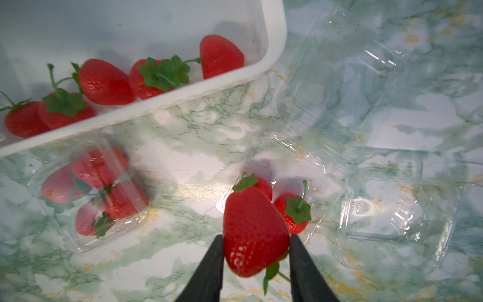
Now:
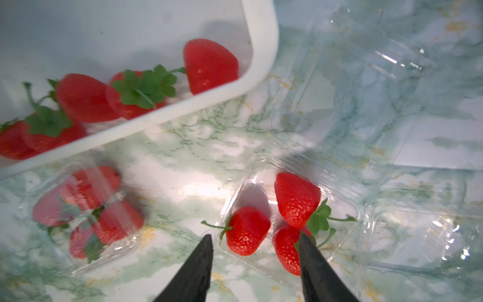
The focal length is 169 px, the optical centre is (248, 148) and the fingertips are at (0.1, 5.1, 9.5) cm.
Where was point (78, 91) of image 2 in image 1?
[99, 74]
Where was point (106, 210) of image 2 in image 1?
[117, 187]
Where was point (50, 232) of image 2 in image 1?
[57, 210]
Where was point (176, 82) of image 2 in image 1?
[190, 71]
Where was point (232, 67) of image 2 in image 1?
[240, 60]
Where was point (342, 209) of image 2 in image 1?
[328, 185]
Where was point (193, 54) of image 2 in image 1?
[209, 46]
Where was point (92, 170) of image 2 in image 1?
[105, 148]
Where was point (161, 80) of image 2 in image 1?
[177, 68]
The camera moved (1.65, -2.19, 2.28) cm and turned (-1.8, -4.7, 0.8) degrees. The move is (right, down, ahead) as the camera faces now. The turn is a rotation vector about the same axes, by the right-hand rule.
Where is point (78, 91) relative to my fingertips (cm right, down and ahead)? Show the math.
Match in image 1: (99, 74)
Lens distortion: small
Corrected for the turn = (99, 74) rotated by (1.8, 4.7, -0.8) degrees = (119, 75)
Parallax in x = 119 - 78 = 41 px
Pixels from centre = 119 - 248 = -129 px
Depth = (focal length · move right - pixels from centre · move ahead) / parallax = (169 · 1.65 - (-129) · 2.28) / 41 = (278.85 - (-294.12)) / 41 = 572.97 / 41 = 14.0 cm
Right of the camera ≈ -14.2 cm
Down from the camera ≈ -4.4 cm
From the fingertips = (right, down, depth) - fingertips = (-14.2, -4.4, 14.0) - (0.1, 5.1, 9.5) = (-14.3, -9.5, 4.5) cm
Between the fingers? no
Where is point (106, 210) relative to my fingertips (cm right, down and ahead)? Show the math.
Match in image 1: (117, 187)
Lens distortion: small
Corrected for the turn = (117, 187) rotated by (1.8, 4.7, -0.8) degrees = (139, 181)
Parallax in x = 139 - 106 = 33 px
Pixels from centre = 139 - 248 = -109 px
Depth = (focal length · move right - pixels from centre · move ahead) / parallax = (169 · 1.65 - (-109) · 2.28) / 33 = (278.85 - (-248.52)) / 33 = 527.37 / 33 = 16.0 cm
Right of the camera ≈ -13.5 cm
Down from the camera ≈ 5.5 cm
From the fingertips = (right, down, depth) - fingertips = (-13.5, 5.5, 16.0) - (0.1, 5.1, 9.5) = (-13.6, 0.4, 6.5) cm
Between the fingers? no
